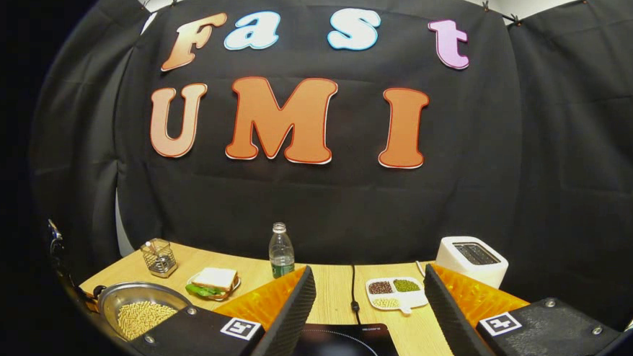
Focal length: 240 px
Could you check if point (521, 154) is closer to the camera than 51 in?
Yes
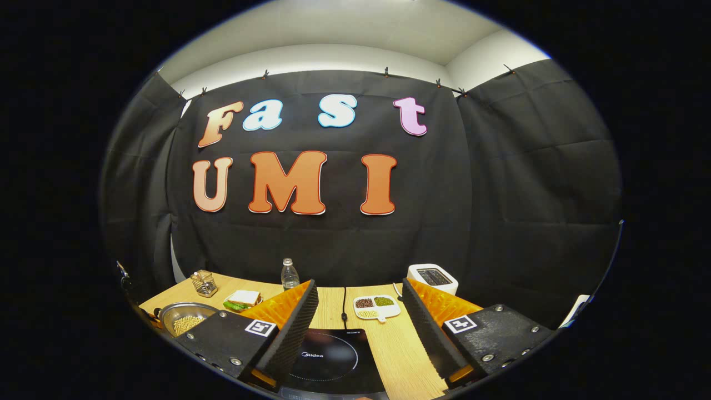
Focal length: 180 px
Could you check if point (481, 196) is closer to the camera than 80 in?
Yes
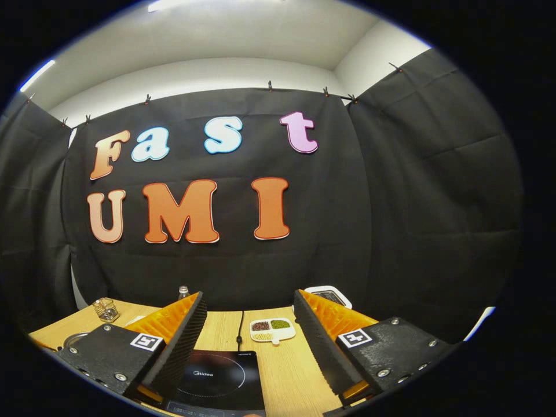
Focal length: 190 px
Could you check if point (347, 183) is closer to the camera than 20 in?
No
